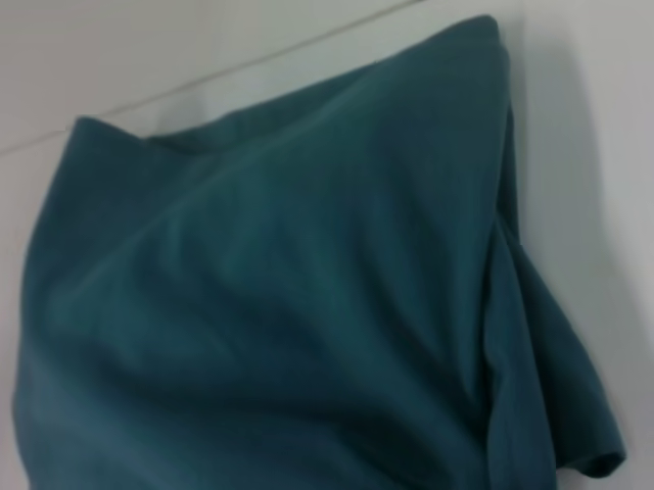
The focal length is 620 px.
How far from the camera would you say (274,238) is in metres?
0.252

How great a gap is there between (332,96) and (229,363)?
14.6cm

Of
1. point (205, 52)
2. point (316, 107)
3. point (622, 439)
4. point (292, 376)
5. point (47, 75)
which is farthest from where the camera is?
point (47, 75)

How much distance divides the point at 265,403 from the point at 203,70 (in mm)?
229

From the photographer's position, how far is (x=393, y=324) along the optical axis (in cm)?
23.0

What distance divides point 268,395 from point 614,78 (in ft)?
0.605

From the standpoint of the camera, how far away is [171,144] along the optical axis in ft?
1.198

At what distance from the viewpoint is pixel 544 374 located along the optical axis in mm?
223

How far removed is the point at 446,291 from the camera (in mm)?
232

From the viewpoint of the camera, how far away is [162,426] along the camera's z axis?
0.237 metres

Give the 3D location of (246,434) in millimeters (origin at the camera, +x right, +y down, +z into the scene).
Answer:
(-32, 69, 231)

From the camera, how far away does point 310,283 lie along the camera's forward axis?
242 mm

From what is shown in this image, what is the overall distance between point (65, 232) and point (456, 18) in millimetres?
216

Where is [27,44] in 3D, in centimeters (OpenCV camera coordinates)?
(-25.0, -16.7, 51.1)

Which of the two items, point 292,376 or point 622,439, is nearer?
point 622,439

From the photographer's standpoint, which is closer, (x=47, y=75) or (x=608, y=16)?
(x=608, y=16)

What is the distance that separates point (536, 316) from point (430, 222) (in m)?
0.053

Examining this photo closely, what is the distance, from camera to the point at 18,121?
0.478 meters

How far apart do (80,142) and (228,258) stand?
14.8 cm

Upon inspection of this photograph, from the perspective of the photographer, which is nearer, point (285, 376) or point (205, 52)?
point (285, 376)

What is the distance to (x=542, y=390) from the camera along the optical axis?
0.728 ft

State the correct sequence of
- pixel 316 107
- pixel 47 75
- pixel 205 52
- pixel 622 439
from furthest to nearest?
pixel 47 75
pixel 205 52
pixel 316 107
pixel 622 439

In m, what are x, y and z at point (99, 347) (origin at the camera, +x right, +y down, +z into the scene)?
(-0.096, 0.041, 0.257)
